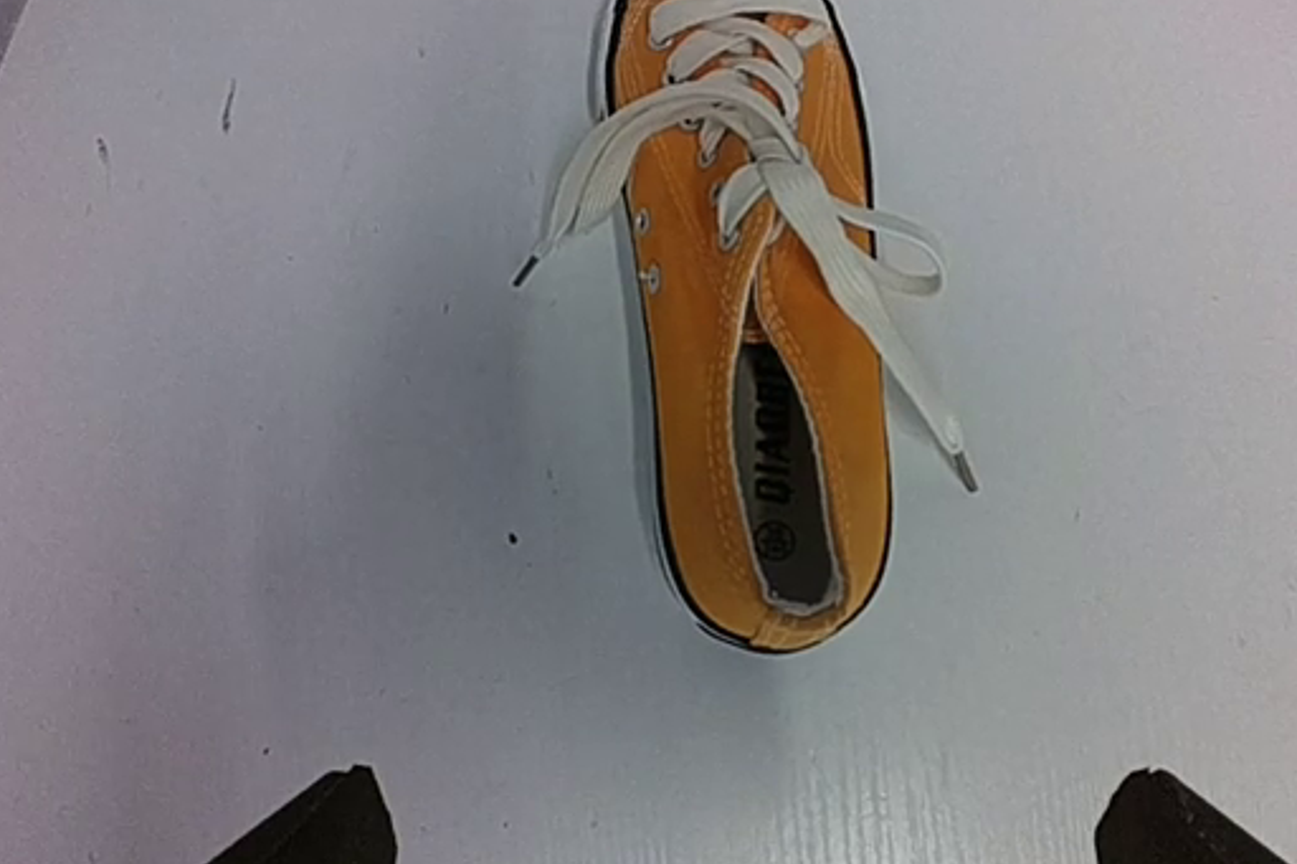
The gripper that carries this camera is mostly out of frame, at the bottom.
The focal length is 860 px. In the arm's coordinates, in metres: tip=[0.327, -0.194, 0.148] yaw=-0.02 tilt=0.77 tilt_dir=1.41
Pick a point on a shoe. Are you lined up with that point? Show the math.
Shoe: pixel (730, 140)
Spot straight below the gripper: (692, 732)
Error right in the picture ≈ 0.005 m
Error up in the picture ≈ 0.152 m
Picture right, in the arm's axes = (cos(yaw), sin(yaw)) = (cos(-0.02), sin(-0.02)) = (1.000, -0.020)
Picture up, in the arm's axes = (-sin(yaw), cos(yaw)) = (0.020, 1.000)
Move = error right * picture right + error up * picture up = 0.005 * (1.000, -0.020) + 0.152 * (0.020, 1.000) = (0.008, 0.152) m
Goal = tip + move = (0.327, -0.194) + (0.008, 0.152) = (0.335, -0.042) m
Distance to move = sqrt(0.008^2 + 0.152^2) = 0.152 m
Lined up (within 0.02 m)? 0.152 >= 0.02, so no
